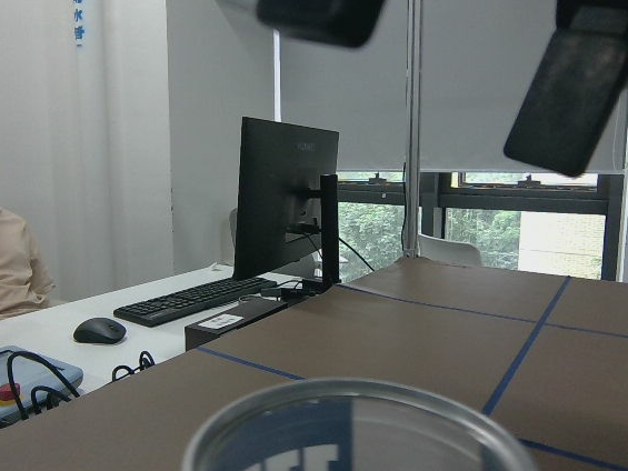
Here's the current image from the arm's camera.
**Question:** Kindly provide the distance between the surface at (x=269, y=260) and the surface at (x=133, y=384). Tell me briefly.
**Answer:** Close to 498 mm.

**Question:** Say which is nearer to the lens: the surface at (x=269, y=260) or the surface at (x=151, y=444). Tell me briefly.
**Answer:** Should be the surface at (x=151, y=444).

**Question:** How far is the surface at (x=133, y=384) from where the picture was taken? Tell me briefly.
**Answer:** It's about 624 mm away.

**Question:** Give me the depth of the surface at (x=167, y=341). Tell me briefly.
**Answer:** Estimated at 1047 mm.

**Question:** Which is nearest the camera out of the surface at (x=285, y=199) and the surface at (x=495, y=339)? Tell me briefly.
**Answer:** Should be the surface at (x=495, y=339).

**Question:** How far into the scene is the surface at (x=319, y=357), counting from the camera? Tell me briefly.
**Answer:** That's 714 mm.

